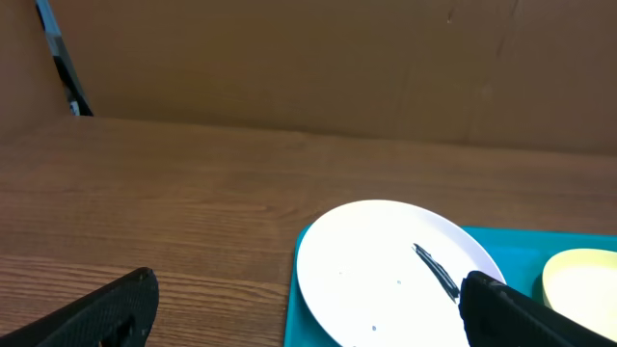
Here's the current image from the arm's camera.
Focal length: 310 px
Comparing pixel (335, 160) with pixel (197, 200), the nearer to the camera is pixel (197, 200).
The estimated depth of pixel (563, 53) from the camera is 50.8 centimeters.
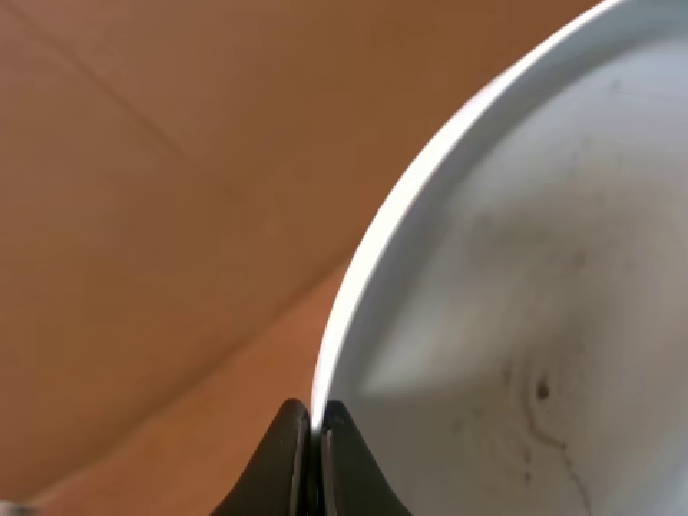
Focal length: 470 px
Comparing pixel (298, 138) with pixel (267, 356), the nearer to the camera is pixel (298, 138).
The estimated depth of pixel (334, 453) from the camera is 7.0 centimeters.
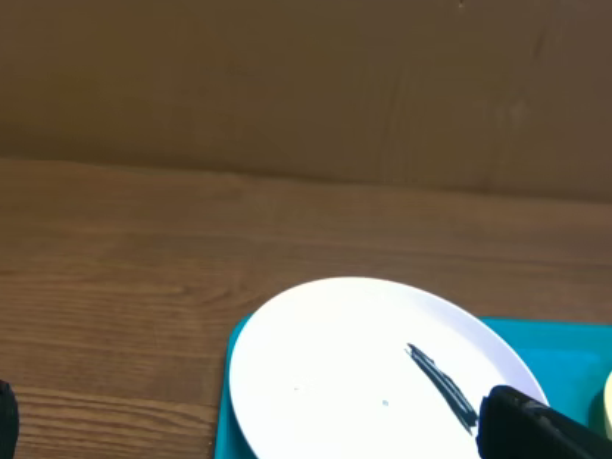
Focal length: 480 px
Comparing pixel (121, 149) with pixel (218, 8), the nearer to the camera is pixel (218, 8).
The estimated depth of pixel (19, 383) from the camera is 28.7 centimeters.
